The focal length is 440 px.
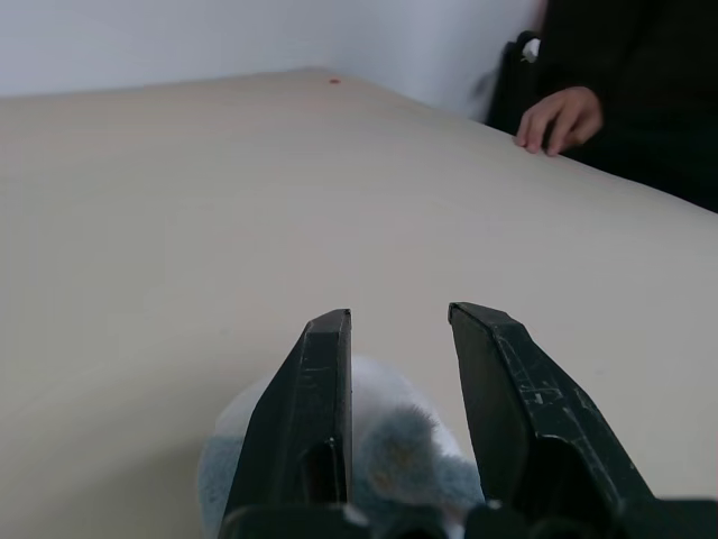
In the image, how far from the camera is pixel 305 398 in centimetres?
6.7

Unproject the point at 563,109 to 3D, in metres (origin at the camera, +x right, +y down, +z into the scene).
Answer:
(0.244, -0.199, 0.527)

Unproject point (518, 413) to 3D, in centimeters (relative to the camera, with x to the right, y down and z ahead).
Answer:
(2.3, 2.1, 6.5)

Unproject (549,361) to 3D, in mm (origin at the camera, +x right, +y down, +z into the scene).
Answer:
(31, 14, 73)

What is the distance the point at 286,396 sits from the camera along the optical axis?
0.224ft

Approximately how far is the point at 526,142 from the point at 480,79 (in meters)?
0.511

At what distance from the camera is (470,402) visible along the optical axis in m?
0.088

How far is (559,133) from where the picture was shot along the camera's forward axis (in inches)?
20.75

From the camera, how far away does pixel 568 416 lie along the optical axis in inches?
2.51

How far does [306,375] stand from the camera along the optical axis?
7.1 centimetres

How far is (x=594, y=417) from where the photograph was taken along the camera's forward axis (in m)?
0.064

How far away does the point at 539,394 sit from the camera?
0.066 metres

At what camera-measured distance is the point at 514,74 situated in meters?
0.820
